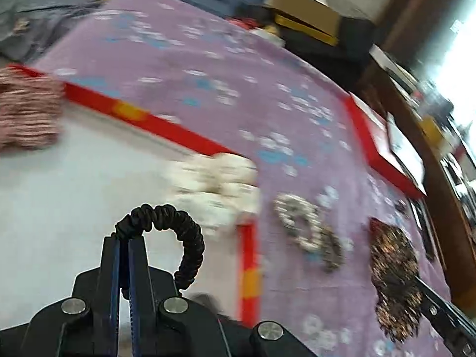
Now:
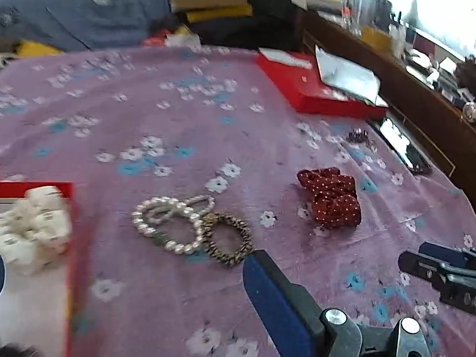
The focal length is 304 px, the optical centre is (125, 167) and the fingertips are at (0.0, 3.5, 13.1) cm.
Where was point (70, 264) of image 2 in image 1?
[249, 238]
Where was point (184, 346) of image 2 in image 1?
[301, 325]
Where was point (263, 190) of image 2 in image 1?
[348, 220]
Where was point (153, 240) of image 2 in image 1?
[287, 230]
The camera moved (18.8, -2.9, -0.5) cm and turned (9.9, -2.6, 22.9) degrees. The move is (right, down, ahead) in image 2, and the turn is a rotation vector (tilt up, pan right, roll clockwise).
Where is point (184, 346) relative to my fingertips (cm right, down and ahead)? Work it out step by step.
Same point in image 1: (301, 325)
Lens distortion: too large to triangulate
Depth ≈ 20.1 cm
Right of the camera ≈ 4.5 cm
Down from the camera ≈ 13.7 cm
Offset = (right, down, depth) - fingertips = (4.5, 13.7, 20.1) - (0.0, 3.5, 13.1) = (4.5, 10.2, 7.0) cm
Is that point where the fingertips would close? no
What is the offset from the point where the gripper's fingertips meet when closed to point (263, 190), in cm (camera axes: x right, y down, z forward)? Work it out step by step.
Same point in image 1: (348, 220)
Lens distortion: too large to triangulate
Depth ≈ 32.7 cm
Right of the camera ≈ 16.2 cm
Down from the camera ≈ 2.7 cm
Offset = (right, down, depth) - fingertips = (16.2, 2.7, 32.7) - (0.0, 3.5, 13.1) = (16.2, -0.8, 19.6) cm
Is that point where the fingertips would close? no
